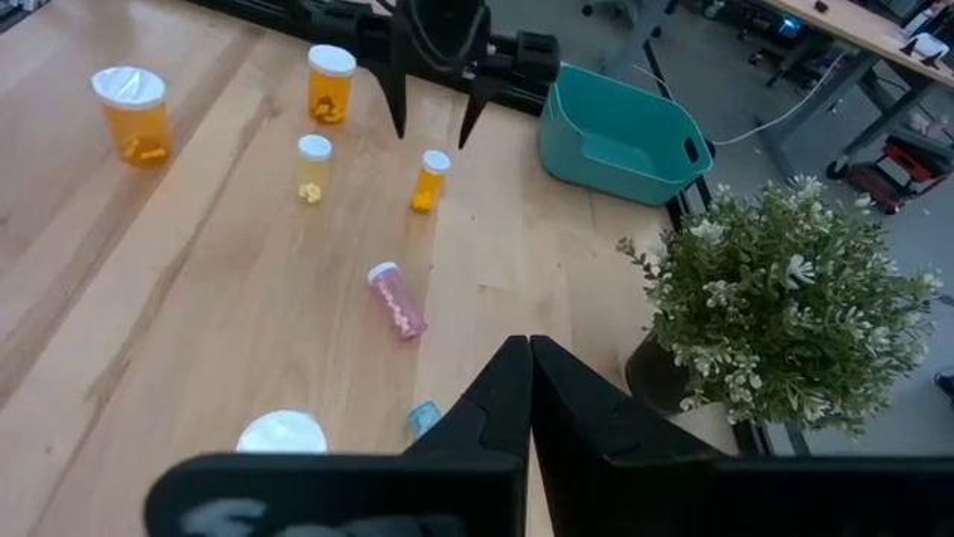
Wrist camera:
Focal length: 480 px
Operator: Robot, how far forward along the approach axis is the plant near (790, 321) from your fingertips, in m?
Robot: 0.156 m ahead.
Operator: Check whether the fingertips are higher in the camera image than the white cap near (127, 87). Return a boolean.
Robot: False.
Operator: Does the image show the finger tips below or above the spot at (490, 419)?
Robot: In the image, the finger tips are above the spot at (490, 419).
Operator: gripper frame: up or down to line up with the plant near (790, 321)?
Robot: Shift down.
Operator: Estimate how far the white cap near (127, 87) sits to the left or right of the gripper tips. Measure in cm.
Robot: From here, 27.8 cm to the left.
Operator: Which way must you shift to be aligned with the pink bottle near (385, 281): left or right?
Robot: Left, that's it.
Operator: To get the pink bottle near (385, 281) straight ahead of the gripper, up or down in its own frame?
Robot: Go down.
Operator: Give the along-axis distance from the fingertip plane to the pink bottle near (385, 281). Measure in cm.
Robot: The pink bottle near (385, 281) is 27.2 cm ahead.
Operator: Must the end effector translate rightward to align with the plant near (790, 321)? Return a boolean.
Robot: True
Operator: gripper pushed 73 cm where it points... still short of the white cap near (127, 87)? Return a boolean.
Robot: False
